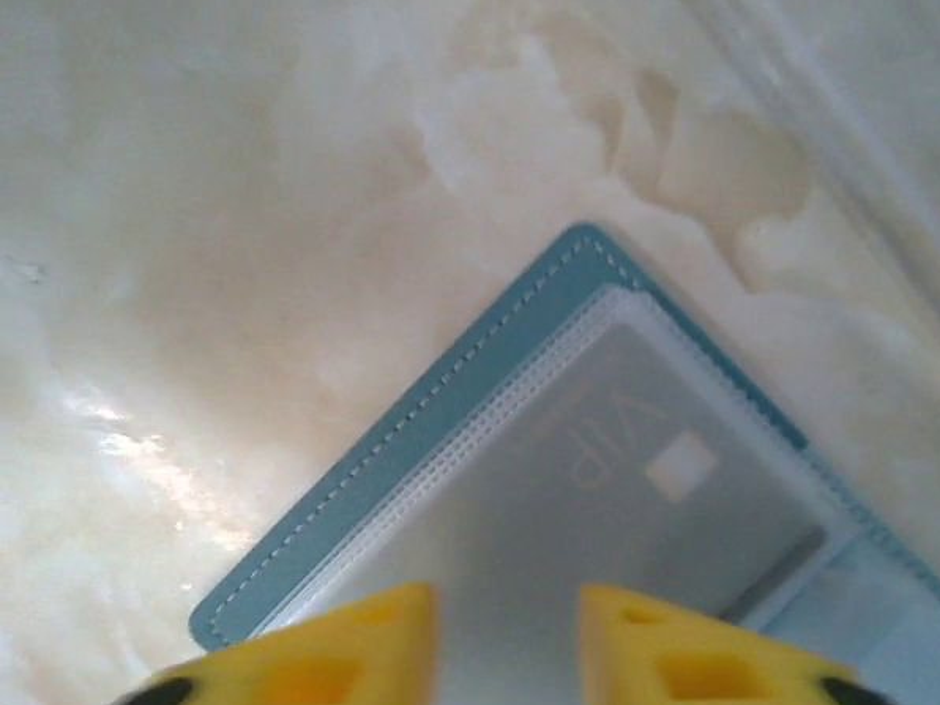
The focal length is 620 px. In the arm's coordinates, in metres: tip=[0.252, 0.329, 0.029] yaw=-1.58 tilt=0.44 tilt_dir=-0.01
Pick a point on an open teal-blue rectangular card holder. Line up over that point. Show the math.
Open teal-blue rectangular card holder: pixel (395, 469)
Where the gripper would land: (507, 568)
Error right in the image ≈ -0.020 m
Error up in the image ≈ 0.019 m
Image right, in the arm's axes = (cos(yaw), sin(yaw)) = (cos(-1.58), sin(-1.58)) = (-0.009, -1.000)
Image up, in the arm's axes = (-sin(yaw), cos(yaw)) = (1.000, -0.009)
Move = error right × image right + error up × image up = -0.020 × (-0.009, -1.000) + 0.019 × (1.000, -0.009) = (0.019, 0.020) m
Target = tip + move = (0.252, 0.329) + (0.019, 0.020) = (0.271, 0.349) m
Distance to move = √(0.019² + 0.020²) = 0.028 m
Lined up before the move (within 0.02 m)? 0.028 ≥ 0.02, so no
